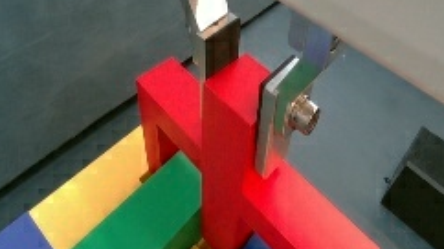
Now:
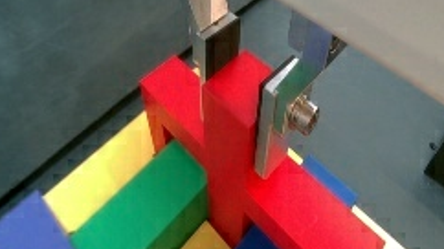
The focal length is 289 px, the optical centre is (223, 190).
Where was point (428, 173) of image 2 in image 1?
[384, 203]
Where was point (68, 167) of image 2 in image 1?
[40, 184]
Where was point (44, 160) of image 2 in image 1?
[13, 176]
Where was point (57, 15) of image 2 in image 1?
[35, 28]
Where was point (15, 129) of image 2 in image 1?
out of view
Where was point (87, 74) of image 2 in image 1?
[64, 90]
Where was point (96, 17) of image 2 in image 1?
[76, 34]
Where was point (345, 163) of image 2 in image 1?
hidden
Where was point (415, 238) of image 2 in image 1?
out of view
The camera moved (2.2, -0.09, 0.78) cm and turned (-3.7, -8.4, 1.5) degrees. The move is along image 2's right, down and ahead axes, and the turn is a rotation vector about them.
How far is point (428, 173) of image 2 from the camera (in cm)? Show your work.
Same point in image 1: (384, 203)
Lens distortion: small
Corrected for the turn = (384, 203) rotated by (3.7, 8.4, -1.5) degrees = (445, 179)
Parallax in x = 445 - 428 = 17 px
Pixels from centre = 445 - 223 = 222 px
Depth = (focal length · move right - pixels from centre · move ahead) / parallax = (289 · 2.2 - 222 · 0.78) / 17 = (635.8 - 173.16) / 17 = 462.64 / 17 = 27.2 cm
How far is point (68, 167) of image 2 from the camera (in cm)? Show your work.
Same point in image 1: (40, 184)
Lens distortion: small, but non-square pixels can throw off triangulation
Estimated depth ≈ 29.3 cm
